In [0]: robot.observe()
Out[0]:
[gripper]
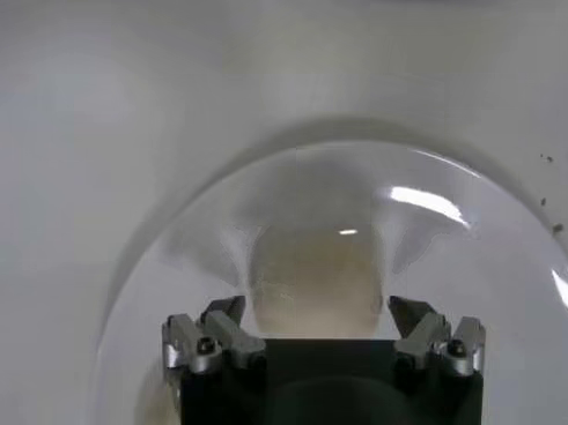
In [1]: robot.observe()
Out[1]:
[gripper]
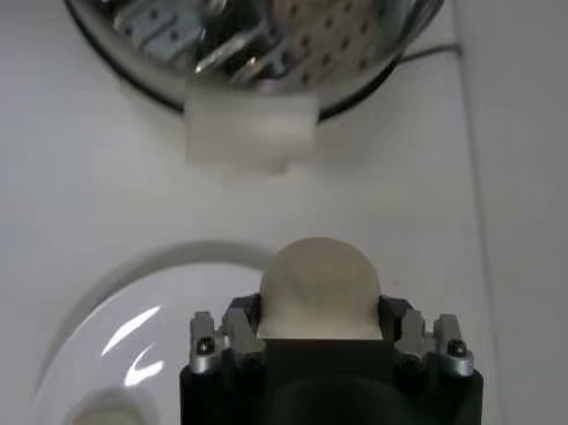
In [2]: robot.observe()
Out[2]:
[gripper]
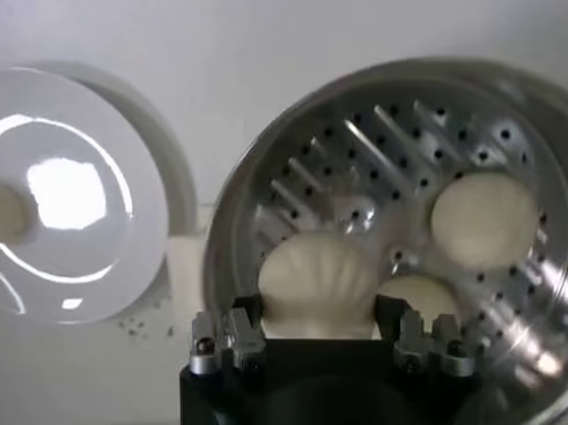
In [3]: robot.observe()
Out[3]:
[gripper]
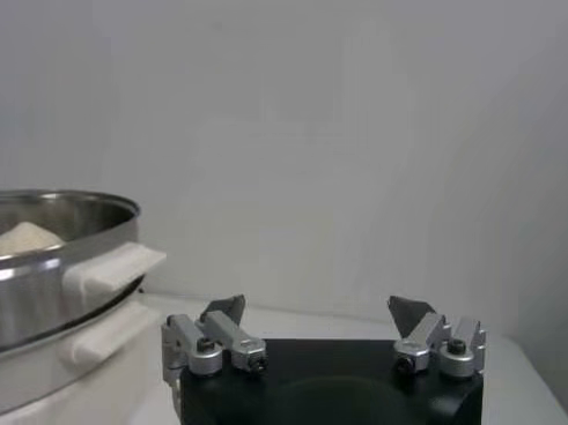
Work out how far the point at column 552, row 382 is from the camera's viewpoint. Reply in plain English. From where the picture was taken, the point at column 552, row 382 is about 23.3 inches away.
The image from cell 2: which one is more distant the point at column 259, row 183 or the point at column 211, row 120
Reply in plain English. Of the point at column 259, row 183 and the point at column 211, row 120, the one farther from the camera is the point at column 211, row 120.
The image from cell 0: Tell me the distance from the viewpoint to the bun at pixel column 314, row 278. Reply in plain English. The bun at pixel column 314, row 278 is at a depth of 9.8 inches.
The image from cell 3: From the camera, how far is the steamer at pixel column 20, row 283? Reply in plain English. The camera sees the steamer at pixel column 20, row 283 at a depth of 11.3 inches.
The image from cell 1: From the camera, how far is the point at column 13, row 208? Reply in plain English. Relative to the camera, the point at column 13, row 208 sits at a depth of 15.7 inches.
